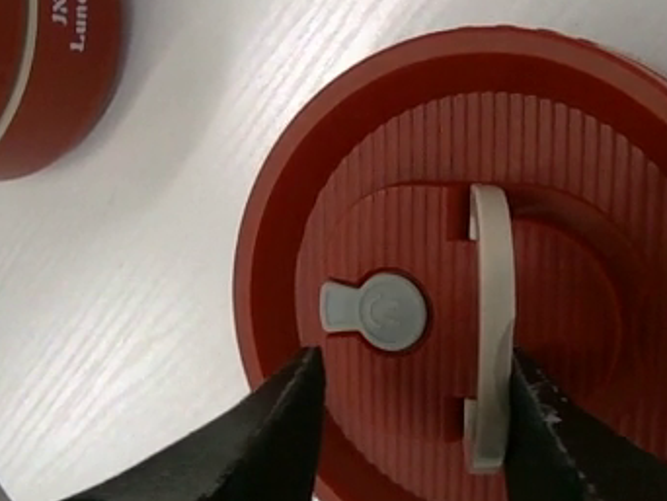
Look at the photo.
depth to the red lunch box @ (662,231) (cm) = 13.6
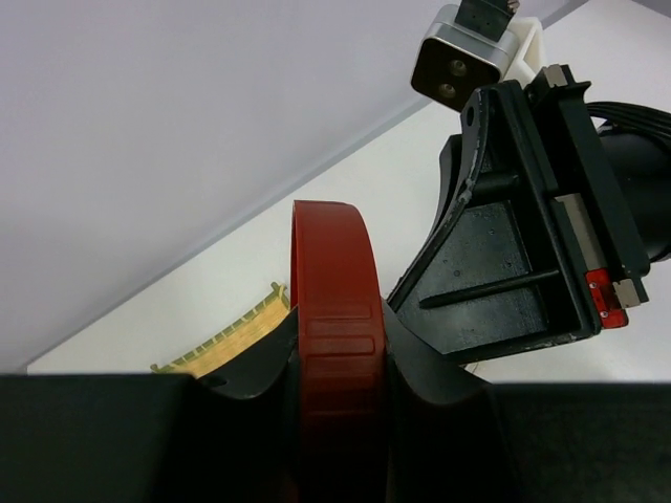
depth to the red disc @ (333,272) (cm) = 9.8
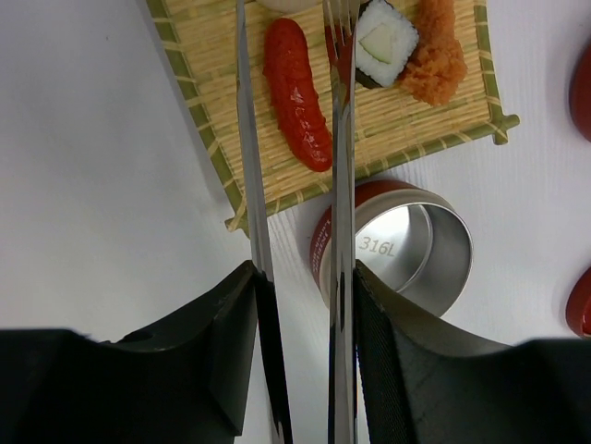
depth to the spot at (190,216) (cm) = 25.5
